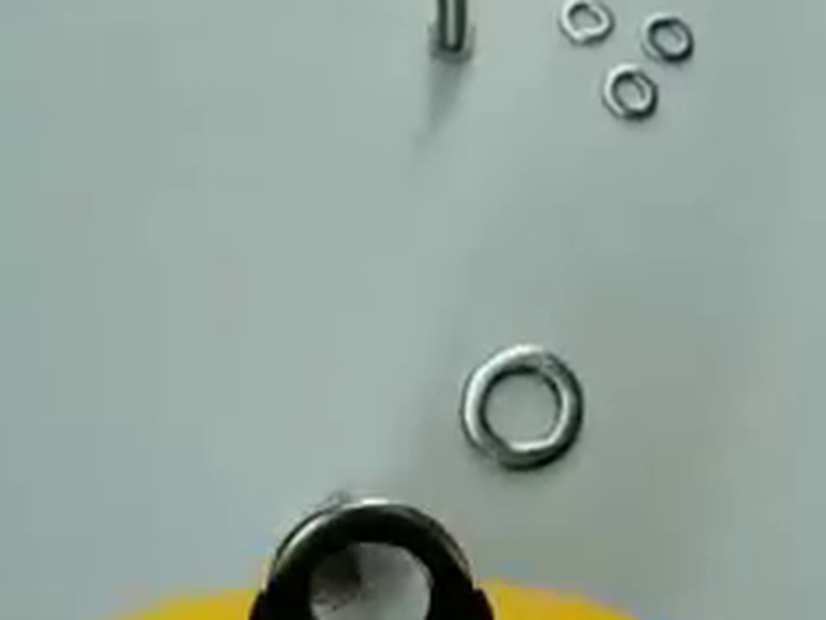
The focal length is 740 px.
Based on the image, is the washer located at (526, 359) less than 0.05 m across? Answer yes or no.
Yes
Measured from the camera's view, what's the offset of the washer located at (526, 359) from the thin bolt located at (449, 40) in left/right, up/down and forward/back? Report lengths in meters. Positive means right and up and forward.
+0.019, -0.102, -0.025
